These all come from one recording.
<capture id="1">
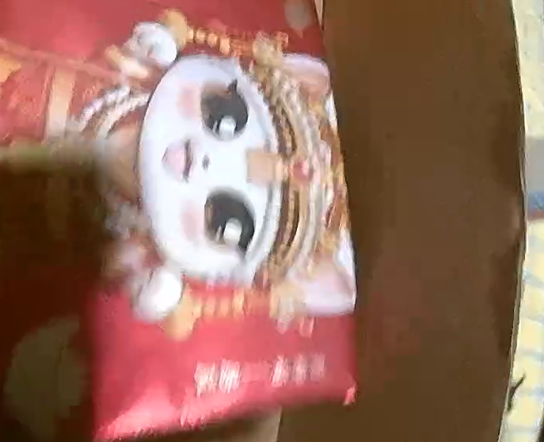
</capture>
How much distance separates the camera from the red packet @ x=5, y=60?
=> I'd say 12 cm.
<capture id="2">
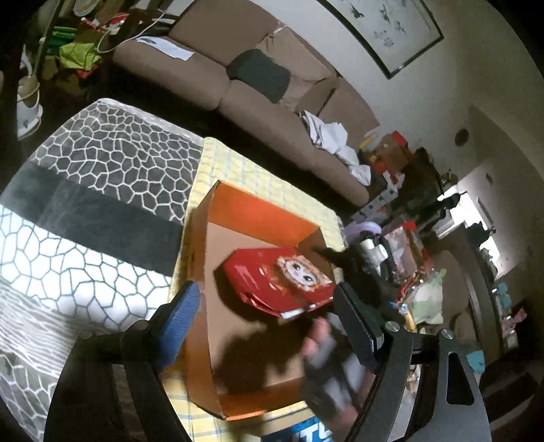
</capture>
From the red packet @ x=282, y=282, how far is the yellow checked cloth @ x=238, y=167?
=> Looks like 29 cm.
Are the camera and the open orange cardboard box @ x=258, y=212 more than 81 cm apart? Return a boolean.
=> False
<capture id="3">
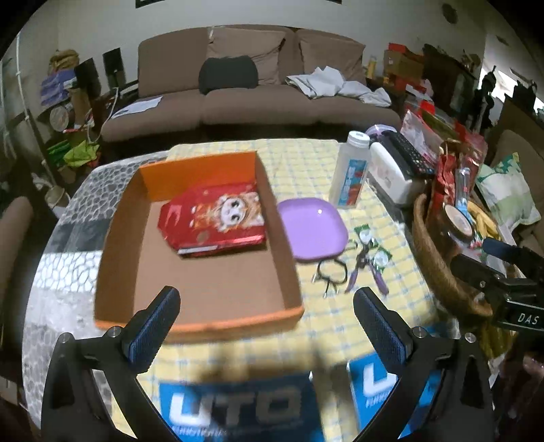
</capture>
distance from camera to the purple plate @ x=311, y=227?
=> I'd estimate 38 cm.
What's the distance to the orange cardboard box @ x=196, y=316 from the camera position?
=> Looks like 27 cm.
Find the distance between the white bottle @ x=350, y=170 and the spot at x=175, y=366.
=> Roughly 43 cm in a straight line.
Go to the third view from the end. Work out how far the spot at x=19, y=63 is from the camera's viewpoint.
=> Around 12 cm.
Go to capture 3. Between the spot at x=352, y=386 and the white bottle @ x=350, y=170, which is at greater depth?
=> The white bottle @ x=350, y=170 is the more distant one.
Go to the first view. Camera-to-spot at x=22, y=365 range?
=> Close to 11 cm.
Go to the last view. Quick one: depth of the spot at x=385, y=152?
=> It's 44 cm away.
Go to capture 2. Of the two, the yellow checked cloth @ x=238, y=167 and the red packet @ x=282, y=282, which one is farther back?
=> Probably the yellow checked cloth.
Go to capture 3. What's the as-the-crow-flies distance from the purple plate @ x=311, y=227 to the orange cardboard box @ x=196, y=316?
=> roughly 25 cm
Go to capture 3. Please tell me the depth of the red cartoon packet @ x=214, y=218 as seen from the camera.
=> Its depth is about 35 cm.
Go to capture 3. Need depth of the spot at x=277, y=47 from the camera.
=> About 108 cm from the camera.
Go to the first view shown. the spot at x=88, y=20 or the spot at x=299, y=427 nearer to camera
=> It's the spot at x=88, y=20.
